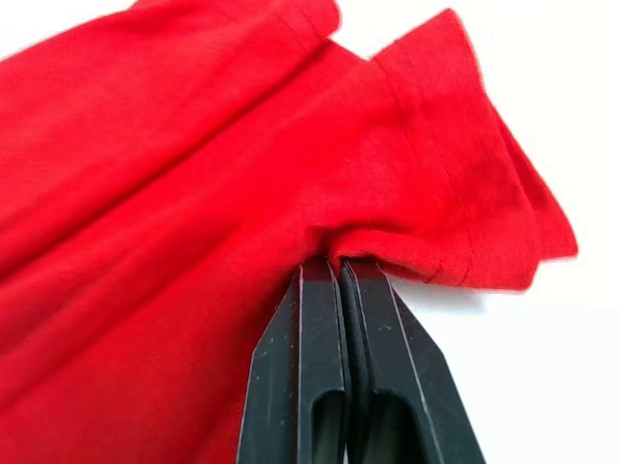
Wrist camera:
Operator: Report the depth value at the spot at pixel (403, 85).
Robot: 10.2 centimeters.
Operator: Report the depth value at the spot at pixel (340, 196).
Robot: 9.3 centimeters.
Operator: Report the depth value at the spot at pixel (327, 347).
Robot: 6.2 centimeters.
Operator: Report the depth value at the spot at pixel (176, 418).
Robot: 8.5 centimeters.
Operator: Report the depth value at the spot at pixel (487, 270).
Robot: 8.9 centimeters.
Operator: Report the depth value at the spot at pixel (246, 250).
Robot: 8.9 centimeters.
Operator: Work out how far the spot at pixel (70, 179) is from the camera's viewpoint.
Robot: 10.4 centimeters.
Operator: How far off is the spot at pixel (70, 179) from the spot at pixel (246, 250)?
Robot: 5.7 centimeters.
